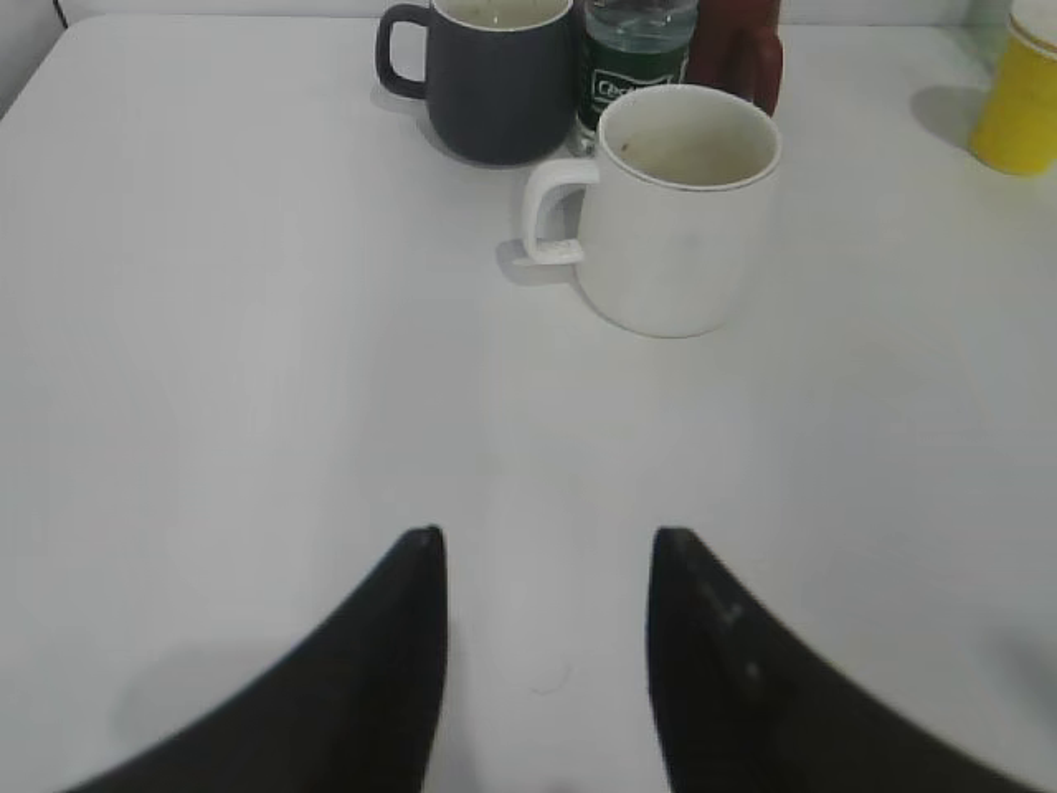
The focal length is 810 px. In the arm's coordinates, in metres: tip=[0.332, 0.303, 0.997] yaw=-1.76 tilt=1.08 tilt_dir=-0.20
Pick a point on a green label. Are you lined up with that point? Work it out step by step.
Green label: pixel (611, 73)
Where the gripper would land if lowered vertically: below the picture
Offset right in the picture ≈ 0.041 m
Offset up in the picture ≈ 0.352 m
Picture right, in the arm's axes = (cos(yaw), sin(yaw)) = (cos(-1.76), sin(-1.76)) = (-0.188, -0.982)
Picture up, in the arm's axes = (-sin(yaw), cos(yaw)) = (0.982, -0.188)
Move = offset right * picture right + offset up * picture up = 0.041 * (-0.188, -0.982) + 0.352 * (0.982, -0.188) = (0.338, -0.106) m
Goal = tip + move = (0.332, 0.303) + (0.338, -0.106) = (0.670, 0.197) m
Distance to move = sqrt(0.338^2 + (-0.106)^2) = 0.354 m
Lined up (within 0.02 m)? 0.354 >= 0.02, so no
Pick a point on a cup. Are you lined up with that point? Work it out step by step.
Cup: pixel (654, 260)
Where the gripper would land if lowered vertically: below the picture
Offset right in the picture ≈ 0.054 m
Offset up in the picture ≈ 0.219 m
Picture right, in the arm's axes = (cos(yaw), sin(yaw)) = (cos(-1.76), sin(-1.76)) = (-0.188, -0.982)
Picture up, in the arm's axes = (-sin(yaw), cos(yaw)) = (0.982, -0.188)
Move = offset right * picture right + offset up * picture up = 0.054 * (-0.188, -0.982) + 0.219 * (0.982, -0.188) = (0.205, -0.094) m
Goal = tip + move = (0.332, 0.303) + (0.205, -0.094) = (0.537, 0.209) m
Distance to move = sqrt(0.205^2 + (-0.094)^2) = 0.226 m
Lined up (within 0.02 m)? 0.226 >= 0.02, so no
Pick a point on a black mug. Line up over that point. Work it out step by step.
Black mug: pixel (497, 91)
Where the gripper would land if lowered vertically: below the picture
Offset right in the picture ≈ -0.020 m
Offset up in the picture ≈ 0.350 m
Picture right, in the arm's axes = (cos(yaw), sin(yaw)) = (cos(-1.76), sin(-1.76)) = (-0.188, -0.982)
Picture up, in the arm's axes = (-sin(yaw), cos(yaw)) = (0.982, -0.188)
Move = offset right * picture right + offset up * picture up = -0.020 * (-0.188, -0.982) + 0.350 * (0.982, -0.188) = (0.347, -0.046) m
Goal = tip + move = (0.332, 0.303) + (0.347, -0.046) = (0.679, 0.257) m
Distance to move = sqrt(0.347^2 + (-0.046)^2) = 0.350 m
Lined up before the move (within 0.02 m)? 0.350 >= 0.02, so no
